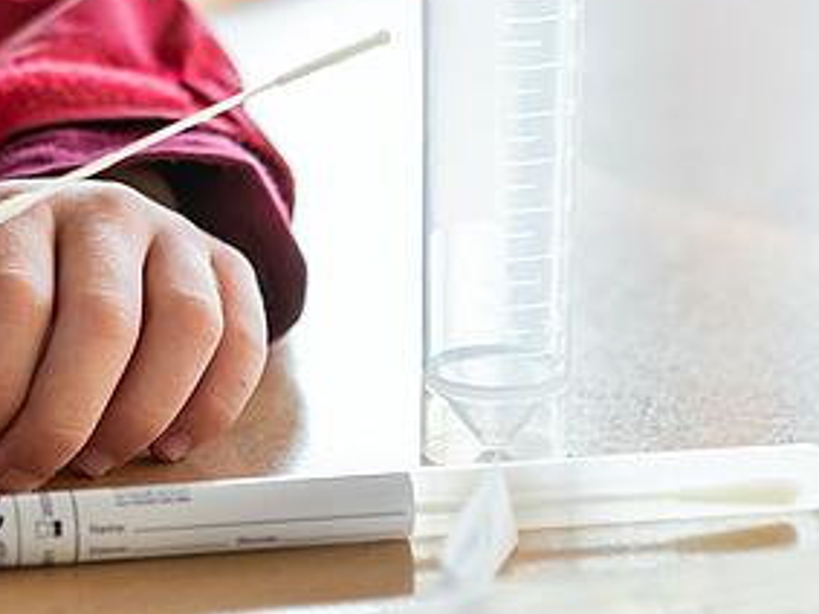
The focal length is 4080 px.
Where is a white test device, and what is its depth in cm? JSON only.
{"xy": [334, 514], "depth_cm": 72.5}
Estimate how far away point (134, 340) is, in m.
0.752
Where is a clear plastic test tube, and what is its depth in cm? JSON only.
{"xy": [499, 111], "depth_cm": 75.7}
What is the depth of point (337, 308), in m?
0.845
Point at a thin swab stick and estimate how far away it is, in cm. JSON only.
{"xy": [44, 192], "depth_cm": 75.2}
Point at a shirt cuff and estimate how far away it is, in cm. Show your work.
Pixel: (198, 192)
Endpoints: (18, 134), (308, 267)
Size in pixels = sqrt((308 - 18)**2 + (267 - 134)**2) = 319 px
Real size ~ 6.4 cm
Depth = focal length * real size / size in pixels = 4080 * 6.4 / 319 = 81.9 cm
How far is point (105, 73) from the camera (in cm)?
85.6
